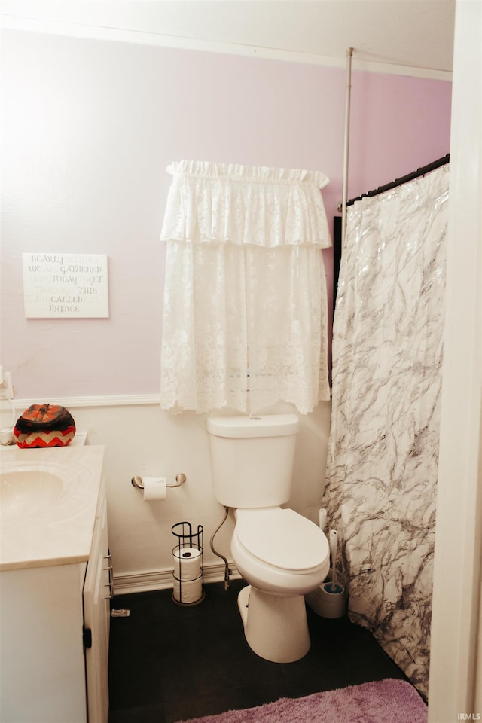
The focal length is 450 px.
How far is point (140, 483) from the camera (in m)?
2.104
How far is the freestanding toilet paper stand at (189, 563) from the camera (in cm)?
203.7
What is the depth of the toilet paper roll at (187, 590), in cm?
203.5
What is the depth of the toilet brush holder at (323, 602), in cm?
197.3
